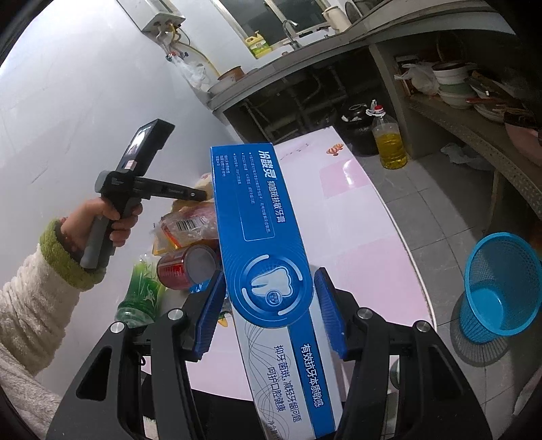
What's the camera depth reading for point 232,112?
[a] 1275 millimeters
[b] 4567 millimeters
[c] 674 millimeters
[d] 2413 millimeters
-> [a] 1275 millimeters
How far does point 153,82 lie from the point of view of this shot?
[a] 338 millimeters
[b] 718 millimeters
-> [b] 718 millimeters
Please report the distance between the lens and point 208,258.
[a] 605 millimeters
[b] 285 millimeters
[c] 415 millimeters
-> [b] 285 millimeters
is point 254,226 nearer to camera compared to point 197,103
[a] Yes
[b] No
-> [a] Yes
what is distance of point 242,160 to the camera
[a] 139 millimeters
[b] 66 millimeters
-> [a] 139 millimeters
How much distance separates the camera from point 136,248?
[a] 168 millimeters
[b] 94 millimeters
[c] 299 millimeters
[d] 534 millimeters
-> [d] 534 millimeters
